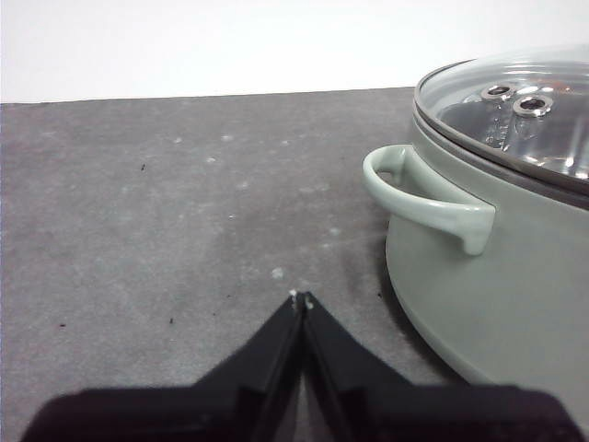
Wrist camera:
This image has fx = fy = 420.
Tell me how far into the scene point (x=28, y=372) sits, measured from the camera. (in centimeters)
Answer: 25.4 cm
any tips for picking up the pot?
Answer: Grip the side handles and keep it level.
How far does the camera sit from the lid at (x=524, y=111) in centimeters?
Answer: 30.0 cm
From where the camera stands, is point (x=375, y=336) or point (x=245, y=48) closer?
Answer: Point (x=375, y=336)
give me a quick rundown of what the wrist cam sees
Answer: A pale grey-green pot with a clear lid sits at the right, partly cut off by the frame, with one loop handle showing. The rest is a mostly bare dark grey surface with some light specks, and a white background behind it. The dark gripper tips are visible at the bottom.
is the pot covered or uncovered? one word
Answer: Covered
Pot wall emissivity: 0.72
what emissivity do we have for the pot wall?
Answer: The pot wall's emissivity is given as 0.72.
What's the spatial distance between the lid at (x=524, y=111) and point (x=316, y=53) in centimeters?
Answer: 48.6 cm
